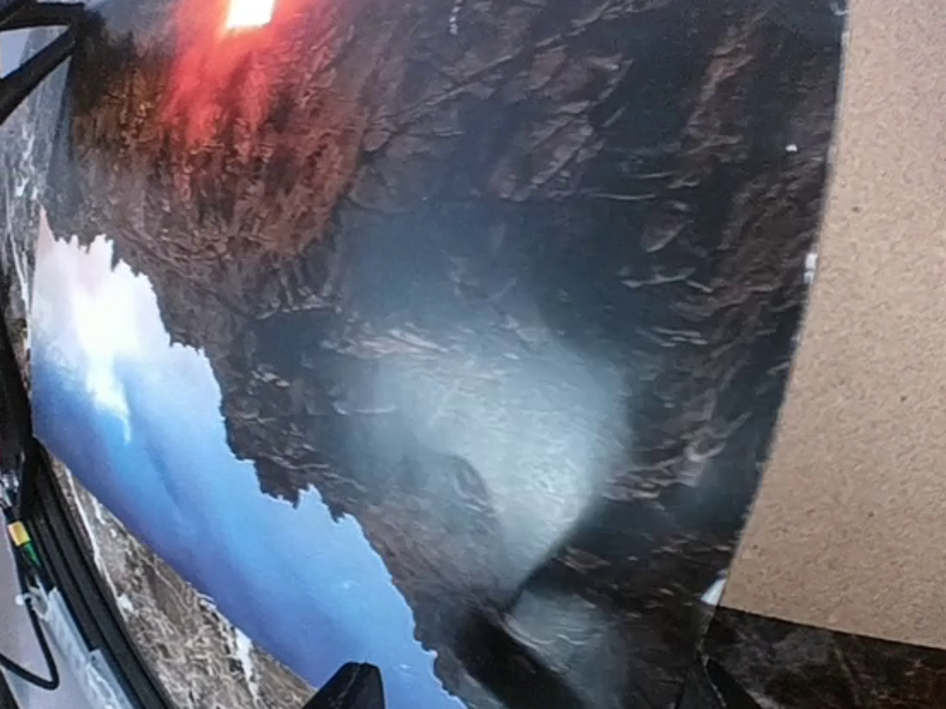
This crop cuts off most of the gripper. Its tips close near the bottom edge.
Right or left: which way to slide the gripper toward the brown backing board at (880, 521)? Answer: right
